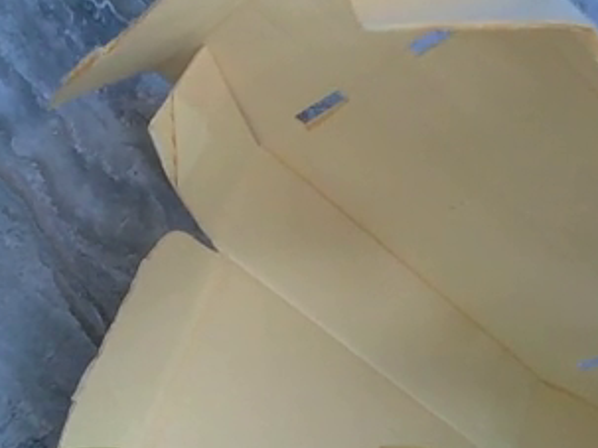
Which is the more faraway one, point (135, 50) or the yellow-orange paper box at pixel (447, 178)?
the yellow-orange paper box at pixel (447, 178)
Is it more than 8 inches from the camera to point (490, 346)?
yes
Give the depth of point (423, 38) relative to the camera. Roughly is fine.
8 inches
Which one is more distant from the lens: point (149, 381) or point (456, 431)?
point (456, 431)
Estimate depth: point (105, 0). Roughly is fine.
9 inches
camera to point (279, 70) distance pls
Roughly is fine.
9 inches
